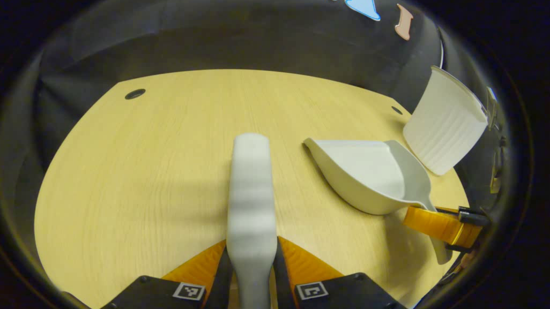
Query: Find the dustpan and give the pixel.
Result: x=371, y=174
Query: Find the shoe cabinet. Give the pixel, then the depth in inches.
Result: not in frame
